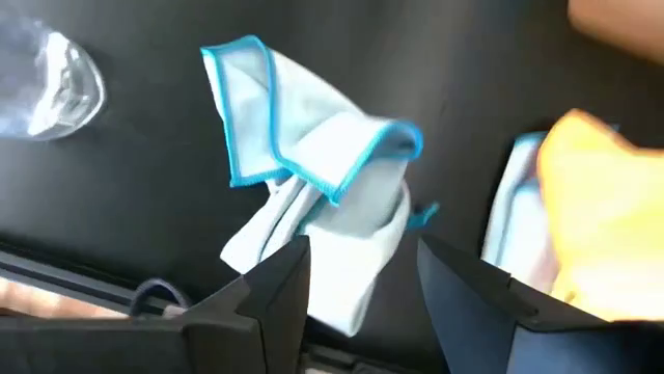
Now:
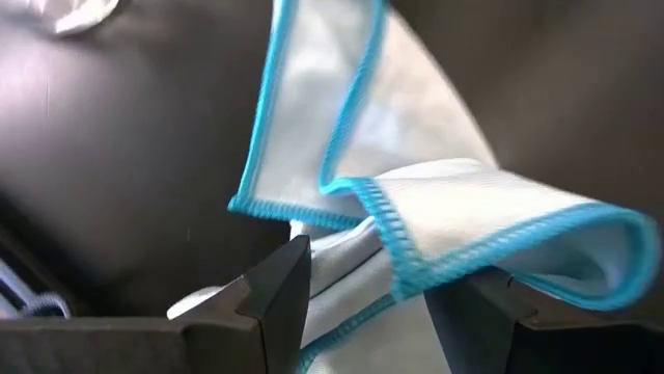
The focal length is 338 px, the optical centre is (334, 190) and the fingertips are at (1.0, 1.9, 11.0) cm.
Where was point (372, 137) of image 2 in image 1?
[290, 121]
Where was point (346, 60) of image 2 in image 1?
[259, 86]
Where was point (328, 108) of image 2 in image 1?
[261, 115]
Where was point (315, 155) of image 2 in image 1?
[265, 141]
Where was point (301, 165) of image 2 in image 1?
[260, 149]
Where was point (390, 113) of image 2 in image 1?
[295, 104]
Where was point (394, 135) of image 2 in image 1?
[301, 115]
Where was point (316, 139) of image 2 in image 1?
[262, 133]
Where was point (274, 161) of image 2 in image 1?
[245, 152]
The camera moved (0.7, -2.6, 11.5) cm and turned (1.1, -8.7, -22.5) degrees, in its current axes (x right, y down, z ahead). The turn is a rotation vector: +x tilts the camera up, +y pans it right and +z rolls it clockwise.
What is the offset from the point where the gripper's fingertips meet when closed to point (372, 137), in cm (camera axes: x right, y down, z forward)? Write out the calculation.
In image 1: (290, 121)
Lens distortion: small
Without the rotation = (290, 121) rotated by (-1.1, 8.7, 22.5) degrees = (369, 126)
Shift in y = 126 - 137 = -11 px
Pixels from centre = 126 - 190 = -64 px
Depth = (focal length · move down - pixels from centre · move ahead) / shift = (338 · (-2.6) - (-64) · 11.5) / (-11) = (-878.8 - (-736)) / (-11) = -142.8 / (-11) = 13.0 cm
Right of the camera = (x - centre x) · depth / focal length = (372 - 334) · 13.0 / 338 = 1.5 cm
Down from the camera = (y - centre y) · depth / focal length = (137 - 190) · 13.0 / 338 = -2.0 cm
Offset = (right, down, depth) - fingertips = (1.5, -2.0, 13.0) - (1.0, 1.9, 11.0) = (0.5, -3.9, 2.0) cm
Would closing now pinch that exact spot? no
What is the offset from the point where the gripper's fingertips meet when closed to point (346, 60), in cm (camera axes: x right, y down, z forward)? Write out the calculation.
In image 1: (259, 86)
Lens distortion: small
Without the rotation = (259, 86) rotated by (-1.1, 8.7, 22.5) degrees = (354, 84)
Shift in y = 84 - 60 = 24 px
Pixels from centre = 84 - 190 = -106 px
Depth = (focal length · move down - pixels from centre · move ahead) / shift = (338 · (-2.6) - (-106) · 11.5) / 24 = (-878.8 - (-1219)) / 24 = 340.2 / 24 = 14.2 cm
Right of the camera = (x - centre x) · depth / focal length = (346 - 334) · 14.2 / 338 = 0.5 cm
Down from the camera = (y - centre y) · depth / focal length = (60 - 190) · 14.2 / 338 = -5.5 cm
Offset = (right, down, depth) - fingertips = (0.5, -5.5, 14.2) - (1.0, 1.9, 11.0) = (-0.5, -7.4, 3.2) cm
Would closing now pinch that exact spot? no
